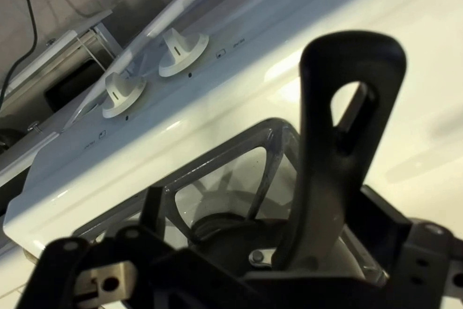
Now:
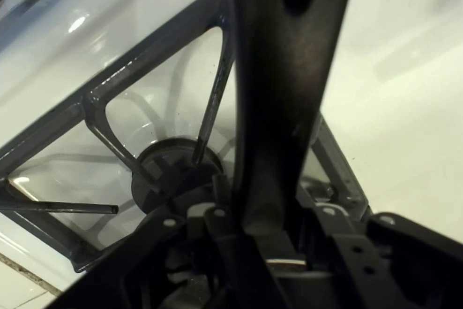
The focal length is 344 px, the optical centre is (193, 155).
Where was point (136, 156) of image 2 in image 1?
[190, 225]
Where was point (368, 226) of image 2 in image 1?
on the gripper
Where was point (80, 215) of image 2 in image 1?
hidden
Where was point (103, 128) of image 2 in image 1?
[173, 214]
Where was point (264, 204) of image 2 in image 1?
moved
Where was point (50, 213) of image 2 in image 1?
hidden
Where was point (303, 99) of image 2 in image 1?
moved
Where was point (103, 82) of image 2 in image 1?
[175, 180]
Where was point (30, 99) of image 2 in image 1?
[121, 189]
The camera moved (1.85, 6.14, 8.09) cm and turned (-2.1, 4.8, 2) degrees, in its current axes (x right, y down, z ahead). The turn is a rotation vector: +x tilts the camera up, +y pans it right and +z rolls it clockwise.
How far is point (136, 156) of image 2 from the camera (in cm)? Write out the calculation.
Same point in image 1: (190, 225)
Lens distortion: small
Without the rotation = (190, 225) rotated by (2.1, -4.8, -2) degrees = (163, 213)
Shift in y = 213 - 156 = 57 px
Pixels from centre = 213 - 155 = 58 px
Depth = (focal length * move down - pixels from centre * move ahead) / shift = (344 * 6.14 - 58 * 8.09) / 57 = (2112.16 - 469.22) / 57 = 1642.94 / 57 = 28.8 cm
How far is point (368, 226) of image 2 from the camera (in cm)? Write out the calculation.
Same point in image 1: it moves with the camera, so can't triangulate
Estimated depth ≈ 12.5 cm
